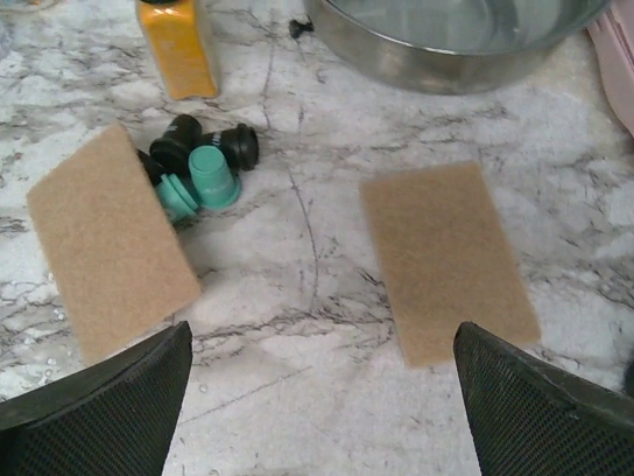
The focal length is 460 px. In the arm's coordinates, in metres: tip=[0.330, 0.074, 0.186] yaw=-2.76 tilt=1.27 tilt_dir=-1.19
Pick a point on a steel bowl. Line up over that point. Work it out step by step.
Steel bowl: at (486, 55)
Where the gripper would land: (319, 407)
Offset right in the picture ≈ 0.110 m
Offset up in the picture ≈ 0.212 m
Picture right, in the arm's axes = (cos(yaw), sin(yaw)) = (cos(-2.76), sin(-2.76)) = (-0.928, -0.372)
Picture up, in the arm's axes = (-sin(yaw), cos(yaw)) = (0.372, -0.928)
Move = offset right · picture right + offset up · picture up = 0.110 · (-0.928, -0.372) + 0.212 · (0.372, -0.928) = (-0.023, -0.238) m
New position = tip + move = (0.330, 0.074) + (-0.023, -0.238) = (0.307, -0.164) m
Distance to move = √((-0.023)² + (-0.238)²) = 0.239 m
Lined up before the move (within 0.02 m)? 0.239 ≥ 0.02, so no
